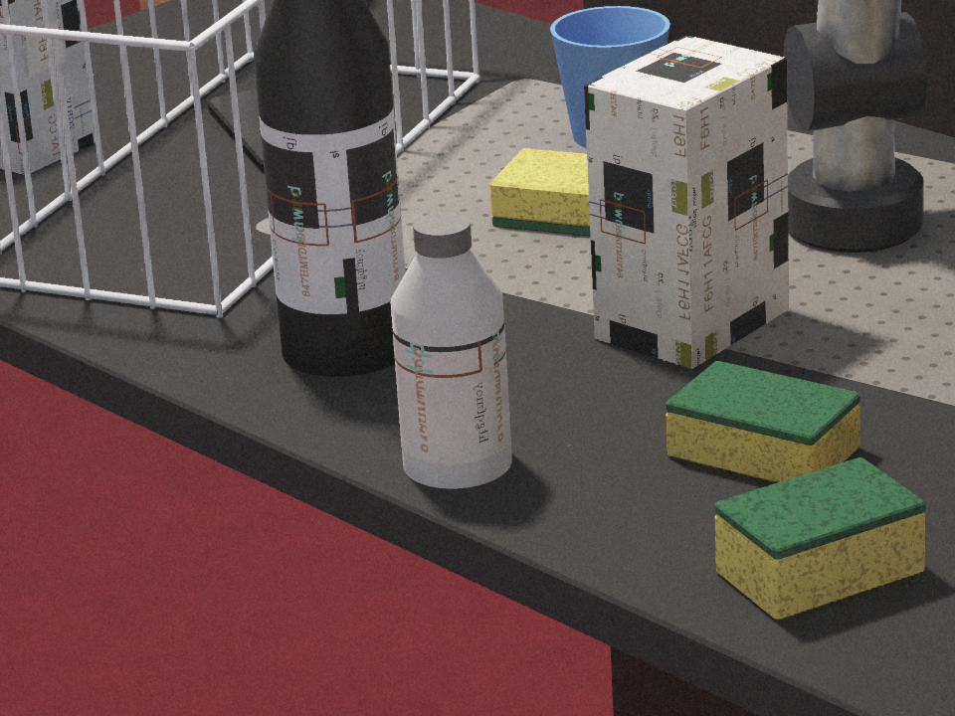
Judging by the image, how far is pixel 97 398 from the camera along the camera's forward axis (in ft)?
5.645

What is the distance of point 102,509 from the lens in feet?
11.475

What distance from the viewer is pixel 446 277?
1.508m

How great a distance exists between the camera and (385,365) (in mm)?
1683

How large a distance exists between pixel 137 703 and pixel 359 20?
1628 millimetres

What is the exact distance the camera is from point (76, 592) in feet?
10.909

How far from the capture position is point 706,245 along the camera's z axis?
1638 millimetres

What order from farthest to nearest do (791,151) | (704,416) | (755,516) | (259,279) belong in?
(791,151)
(259,279)
(704,416)
(755,516)

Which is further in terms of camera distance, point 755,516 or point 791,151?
point 791,151

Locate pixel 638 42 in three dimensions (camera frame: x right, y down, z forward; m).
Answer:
(0.106, -0.208, 1.920)

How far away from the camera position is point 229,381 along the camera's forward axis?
5.512 ft

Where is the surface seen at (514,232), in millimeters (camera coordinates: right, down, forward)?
(24, -80, 1848)

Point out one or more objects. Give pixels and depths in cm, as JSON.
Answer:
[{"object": "bottle", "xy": [451, 360], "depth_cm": 151.5}]

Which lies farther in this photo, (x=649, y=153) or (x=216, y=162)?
(x=216, y=162)

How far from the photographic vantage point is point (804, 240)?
180.1cm

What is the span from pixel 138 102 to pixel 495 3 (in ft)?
9.891

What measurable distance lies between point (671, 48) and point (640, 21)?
30.8 cm

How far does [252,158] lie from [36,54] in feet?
0.527
